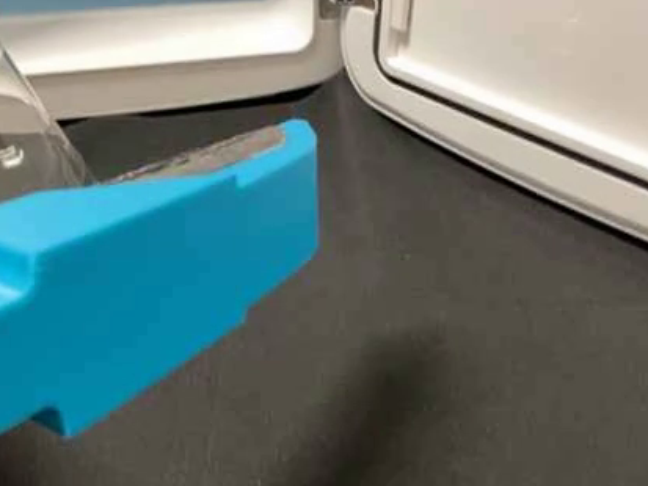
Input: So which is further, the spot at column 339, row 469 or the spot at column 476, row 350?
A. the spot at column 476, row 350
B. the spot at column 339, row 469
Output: A
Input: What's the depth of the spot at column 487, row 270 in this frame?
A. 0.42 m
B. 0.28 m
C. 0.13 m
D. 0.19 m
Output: B
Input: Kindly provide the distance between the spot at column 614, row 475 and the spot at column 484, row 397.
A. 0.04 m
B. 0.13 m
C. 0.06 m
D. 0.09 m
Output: A
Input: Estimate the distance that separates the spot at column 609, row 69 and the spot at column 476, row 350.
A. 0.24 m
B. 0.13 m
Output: B
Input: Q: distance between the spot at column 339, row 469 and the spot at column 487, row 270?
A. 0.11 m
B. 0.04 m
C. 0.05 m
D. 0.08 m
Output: A
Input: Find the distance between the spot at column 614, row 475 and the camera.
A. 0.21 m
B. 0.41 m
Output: A
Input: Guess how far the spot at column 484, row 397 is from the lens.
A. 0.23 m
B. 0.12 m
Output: A
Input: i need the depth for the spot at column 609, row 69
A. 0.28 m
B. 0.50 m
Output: A
